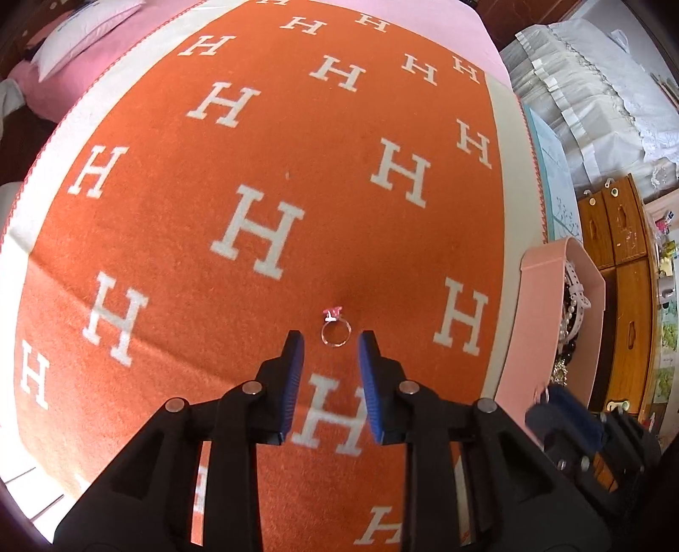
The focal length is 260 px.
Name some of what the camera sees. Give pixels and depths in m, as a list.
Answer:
- pink box (548, 323): 0.168 m
- pink stone (335, 328): 0.159 m

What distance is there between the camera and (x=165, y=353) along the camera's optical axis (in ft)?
0.416

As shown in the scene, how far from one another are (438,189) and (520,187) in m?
0.149

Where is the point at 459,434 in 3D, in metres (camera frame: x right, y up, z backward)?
(0.040, -0.053, -0.065)

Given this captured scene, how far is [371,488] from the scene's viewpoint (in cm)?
14.3

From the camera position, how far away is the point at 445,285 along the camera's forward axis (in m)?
0.186

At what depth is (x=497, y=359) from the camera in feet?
0.644

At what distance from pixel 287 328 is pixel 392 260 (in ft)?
0.274

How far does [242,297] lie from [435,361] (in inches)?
5.50

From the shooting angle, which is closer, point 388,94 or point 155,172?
point 155,172

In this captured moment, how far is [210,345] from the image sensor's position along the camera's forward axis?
0.444 ft

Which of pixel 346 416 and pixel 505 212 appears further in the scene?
pixel 505 212

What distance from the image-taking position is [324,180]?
0.176 m

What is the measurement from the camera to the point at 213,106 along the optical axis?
0.541 ft

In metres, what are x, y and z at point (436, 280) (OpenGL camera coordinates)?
(0.075, -0.008, -0.185)

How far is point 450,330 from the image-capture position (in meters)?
0.181

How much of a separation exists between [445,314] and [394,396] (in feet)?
0.397
